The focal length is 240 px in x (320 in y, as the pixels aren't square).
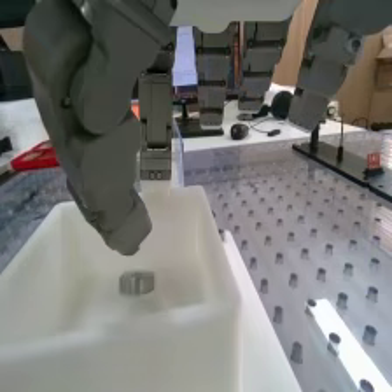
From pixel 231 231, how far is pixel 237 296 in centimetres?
15.6

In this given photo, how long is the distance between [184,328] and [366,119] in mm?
3709

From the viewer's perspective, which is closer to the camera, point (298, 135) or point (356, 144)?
point (356, 144)

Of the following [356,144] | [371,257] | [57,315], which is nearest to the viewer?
[57,315]

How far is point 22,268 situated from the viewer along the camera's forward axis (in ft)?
0.383

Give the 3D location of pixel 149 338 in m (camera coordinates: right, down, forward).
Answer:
(-0.017, 0.038, 0.084)

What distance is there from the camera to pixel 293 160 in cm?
42.9

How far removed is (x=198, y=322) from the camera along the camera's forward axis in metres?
0.086

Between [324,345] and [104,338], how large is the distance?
12.5cm

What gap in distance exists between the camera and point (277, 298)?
6.73 inches

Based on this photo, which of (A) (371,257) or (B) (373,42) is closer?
(A) (371,257)

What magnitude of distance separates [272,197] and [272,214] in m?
0.043

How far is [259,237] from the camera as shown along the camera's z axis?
236 mm

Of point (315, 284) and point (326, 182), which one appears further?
point (326, 182)

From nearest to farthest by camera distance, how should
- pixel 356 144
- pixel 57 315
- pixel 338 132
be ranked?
pixel 57 315, pixel 356 144, pixel 338 132

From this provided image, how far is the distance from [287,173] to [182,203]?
24.7 cm

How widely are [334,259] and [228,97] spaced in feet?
3.206

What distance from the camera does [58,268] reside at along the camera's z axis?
15.5cm

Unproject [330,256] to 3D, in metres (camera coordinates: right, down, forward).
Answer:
(0.113, 0.040, 0.205)

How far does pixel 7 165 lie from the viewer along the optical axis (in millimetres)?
794

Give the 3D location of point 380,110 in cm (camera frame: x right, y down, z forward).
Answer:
(217.1, -75.5, 283.3)

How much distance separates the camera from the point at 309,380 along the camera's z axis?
12.4cm

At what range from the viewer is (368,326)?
14.8cm
